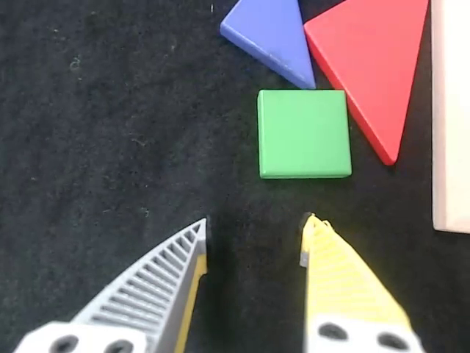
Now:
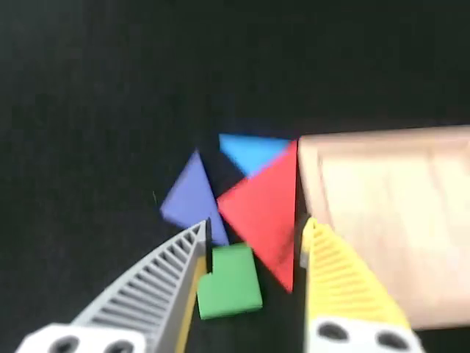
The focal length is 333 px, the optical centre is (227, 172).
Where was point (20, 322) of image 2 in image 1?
[19, 148]
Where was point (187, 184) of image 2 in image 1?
out of view
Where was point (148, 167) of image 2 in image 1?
out of view
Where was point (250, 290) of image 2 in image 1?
[336, 153]
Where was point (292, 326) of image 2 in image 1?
[382, 211]
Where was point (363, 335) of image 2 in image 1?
on the gripper
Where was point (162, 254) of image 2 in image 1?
on the gripper
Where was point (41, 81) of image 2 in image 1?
out of view
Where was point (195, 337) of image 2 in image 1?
[249, 203]
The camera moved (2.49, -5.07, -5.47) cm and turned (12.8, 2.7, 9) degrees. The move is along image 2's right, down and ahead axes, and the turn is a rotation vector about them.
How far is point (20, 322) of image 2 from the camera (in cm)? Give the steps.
Same point in image 1: (19, 148)
Lens distortion: small
Corrected for the turn = (19, 148) rotated by (-12.8, -2.7, -9) degrees = (-3, 259)
Parallax in y = 259 − 322 = -63 px
Pixels from centre = 259 − 172 = 87 px
Depth = (focal length × move down − pixels from centre × move ahead) / parallax = (333 × (-5.07) − 87 × (-5.47)) / (-63) = (-1688.31 − (-475.89)) / (-63) = -1212.42 / (-63) = 19.2 cm
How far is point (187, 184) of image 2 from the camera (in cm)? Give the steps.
Same point in image 1: out of view, so can't triangulate
Estimated depth ≈ 21.1 cm
